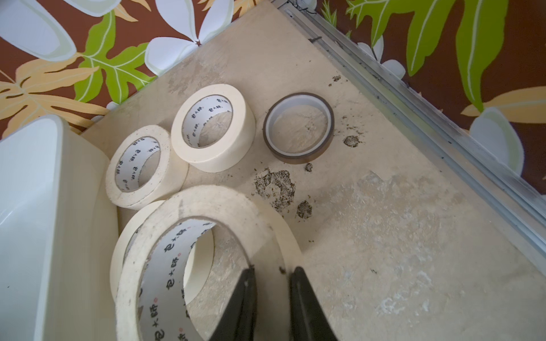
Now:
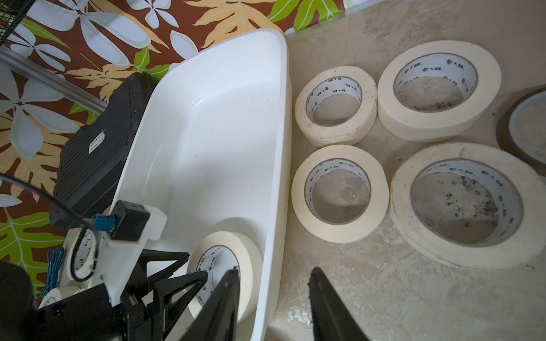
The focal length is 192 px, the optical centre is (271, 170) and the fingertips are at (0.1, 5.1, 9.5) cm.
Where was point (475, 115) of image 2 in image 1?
[237, 138]
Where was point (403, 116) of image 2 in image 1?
[192, 156]
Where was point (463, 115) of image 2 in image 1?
[230, 140]
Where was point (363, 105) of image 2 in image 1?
[162, 158]
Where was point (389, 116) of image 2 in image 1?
[185, 160]
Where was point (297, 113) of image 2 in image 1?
[107, 187]
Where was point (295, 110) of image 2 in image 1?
[105, 185]
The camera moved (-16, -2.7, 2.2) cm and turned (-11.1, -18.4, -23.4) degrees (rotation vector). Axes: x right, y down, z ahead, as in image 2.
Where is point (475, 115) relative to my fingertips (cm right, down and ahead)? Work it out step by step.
In image 1: (237, 138)
Lens distortion: small
With the camera's turn undone = (237, 138) rotated by (11.1, 18.4, 23.4) degrees = (322, 100)
Parallax in x = 322 - 475 = -153 px
Pixels from centre = 322 - 271 = 51 px
Depth = (focal length * move right - pixels from centre * move ahead) / parallax = (192 * (-16) - 51 * 2.2) / (-153) = (-3072 - 112.2) / (-153) = -3184.2 / (-153) = 20.8 cm
Right of the camera ~ 22.2 cm
Down from the camera ~ -5.5 cm
From the fingertips = (right, down, depth) - fingertips = (22.2, -5.5, 20.8) - (0.1, 5.1, 9.5) = (22.1, -10.6, 11.3) cm
Between the fingers? no
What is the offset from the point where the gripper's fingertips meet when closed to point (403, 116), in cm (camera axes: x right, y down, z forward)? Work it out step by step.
In image 1: (192, 156)
Lens distortion: small
With the camera's turn undone = (192, 156) rotated by (11.1, 18.4, 23.4) degrees = (273, 103)
Parallax in x = 273 - 403 = -130 px
Pixels from centre = 273 - 271 = 2 px
Depth = (focal length * move right - pixels from centre * move ahead) / parallax = (192 * (-16) - 2 * 2.2) / (-130) = (-3072 - 4.4) / (-130) = -3076.4 / (-130) = 23.7 cm
Right of the camera ~ 16.4 cm
Down from the camera ~ -6.2 cm
From the fingertips = (right, down, depth) - fingertips = (16.4, -6.2, 23.7) - (0.1, 5.1, 9.5) = (16.3, -11.3, 14.2) cm
Between the fingers? no
